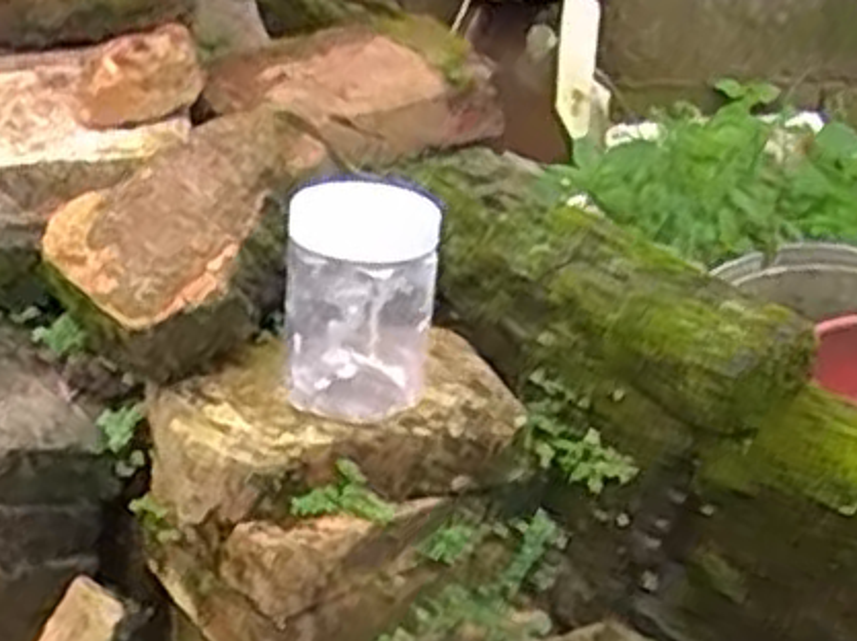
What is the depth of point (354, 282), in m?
0.720
